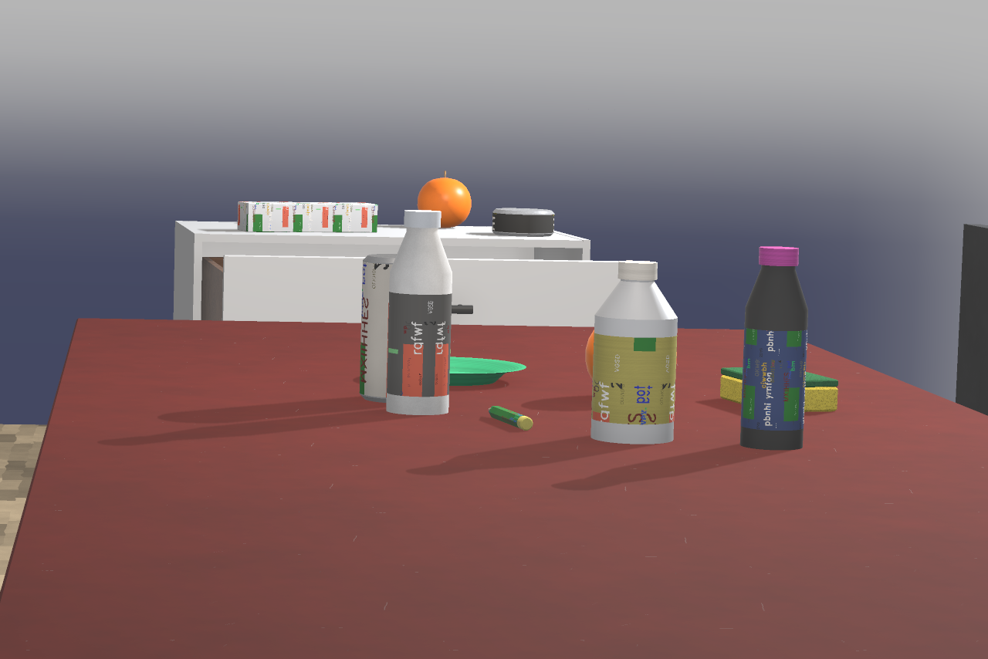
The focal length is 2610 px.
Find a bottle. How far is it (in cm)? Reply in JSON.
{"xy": [774, 355], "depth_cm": 196.8}
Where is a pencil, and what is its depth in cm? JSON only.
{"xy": [511, 417], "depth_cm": 206.5}
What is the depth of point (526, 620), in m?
1.317
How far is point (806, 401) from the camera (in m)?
2.216
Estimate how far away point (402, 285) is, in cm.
211.5
